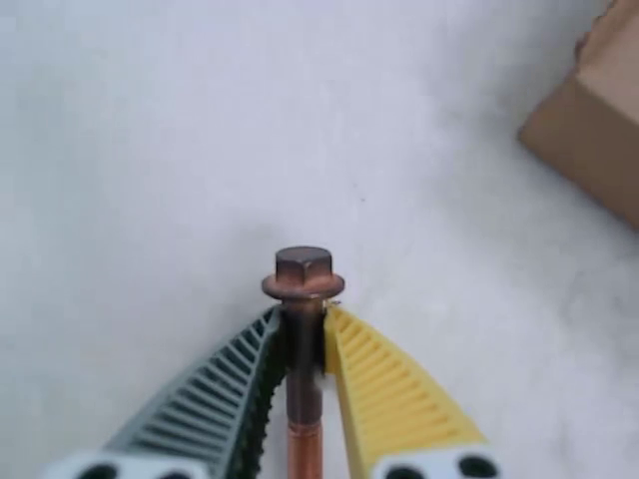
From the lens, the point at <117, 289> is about 5.6 inches away.
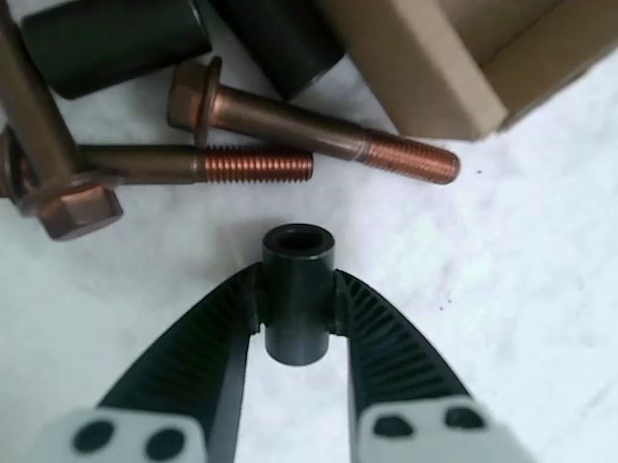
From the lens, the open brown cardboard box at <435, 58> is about 2.9 inches away.
